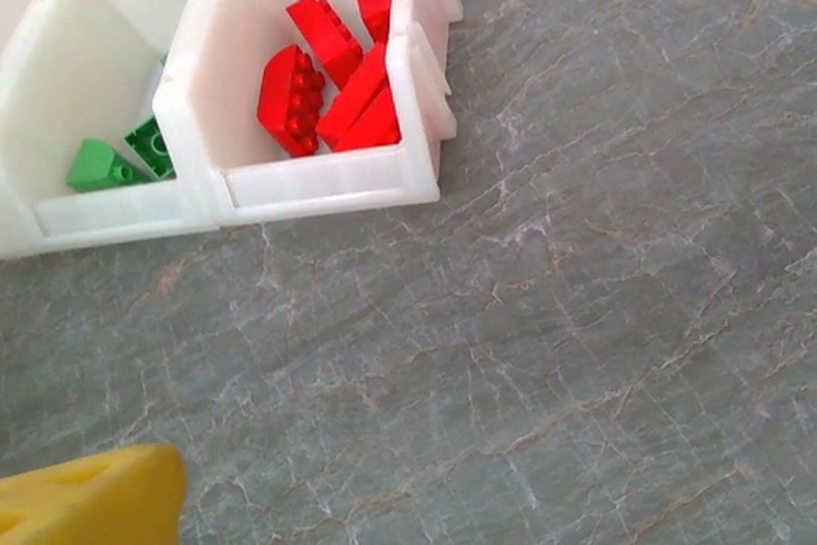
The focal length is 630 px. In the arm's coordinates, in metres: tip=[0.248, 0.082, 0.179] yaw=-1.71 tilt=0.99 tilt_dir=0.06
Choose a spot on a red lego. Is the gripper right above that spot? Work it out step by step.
Red lego: pixel (293, 86)
Spot straight below the gripper: (632, 543)
Error right in the image ≈ -0.159 m
Error up in the image ≈ 0.227 m
Image right, in the arm's axes = (cos(yaw), sin(yaw)) = (cos(-1.71), sin(-1.71)) = (-0.139, -0.990)
Image up, in the arm's axes = (-sin(yaw), cos(yaw)) = (0.990, -0.139)
Move = error right * image right + error up * image up = -0.159 * (-0.139, -0.990) + 0.227 * (0.990, -0.139) = (0.247, 0.126) m
New position = tip + move = (0.248, 0.082) + (0.247, 0.126) = (0.495, 0.208) m
Length of the move = sqrt(0.247^2 + 0.126^2) = 0.277 m
Lined up (within 0.02 m)? 0.277 >= 0.02, so no
